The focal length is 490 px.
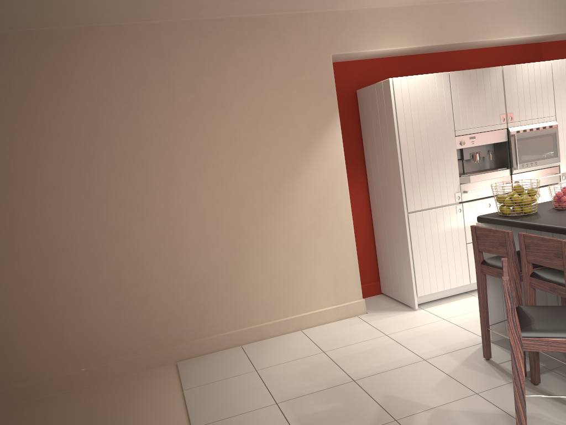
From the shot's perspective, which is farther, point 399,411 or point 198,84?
point 198,84

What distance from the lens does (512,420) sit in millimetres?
2881

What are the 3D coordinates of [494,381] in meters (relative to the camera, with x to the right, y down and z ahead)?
(1.44, 1.17, 3.34)

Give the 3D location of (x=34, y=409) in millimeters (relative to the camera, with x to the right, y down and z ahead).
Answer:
(-2008, 1616, 3962)

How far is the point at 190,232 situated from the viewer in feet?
14.6

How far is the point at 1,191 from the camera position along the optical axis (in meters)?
3.98

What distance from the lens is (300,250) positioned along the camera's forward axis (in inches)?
188

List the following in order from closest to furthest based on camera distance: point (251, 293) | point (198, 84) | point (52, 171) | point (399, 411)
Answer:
point (399, 411), point (52, 171), point (198, 84), point (251, 293)

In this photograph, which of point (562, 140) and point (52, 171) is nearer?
point (52, 171)

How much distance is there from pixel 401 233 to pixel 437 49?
210 cm

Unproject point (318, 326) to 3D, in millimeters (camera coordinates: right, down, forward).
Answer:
(345, 1151, 4821)

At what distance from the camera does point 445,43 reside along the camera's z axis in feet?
16.6

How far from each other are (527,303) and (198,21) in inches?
136

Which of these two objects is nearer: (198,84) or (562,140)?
(198,84)

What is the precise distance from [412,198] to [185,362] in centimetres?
261

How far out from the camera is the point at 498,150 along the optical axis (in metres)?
5.15

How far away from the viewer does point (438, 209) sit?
484 cm

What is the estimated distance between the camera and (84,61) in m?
4.09

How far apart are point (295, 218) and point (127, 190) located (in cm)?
157

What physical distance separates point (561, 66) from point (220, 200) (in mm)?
3825

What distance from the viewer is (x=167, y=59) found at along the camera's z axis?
168 inches

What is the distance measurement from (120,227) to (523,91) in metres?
4.18

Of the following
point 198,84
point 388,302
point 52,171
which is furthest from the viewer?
point 388,302
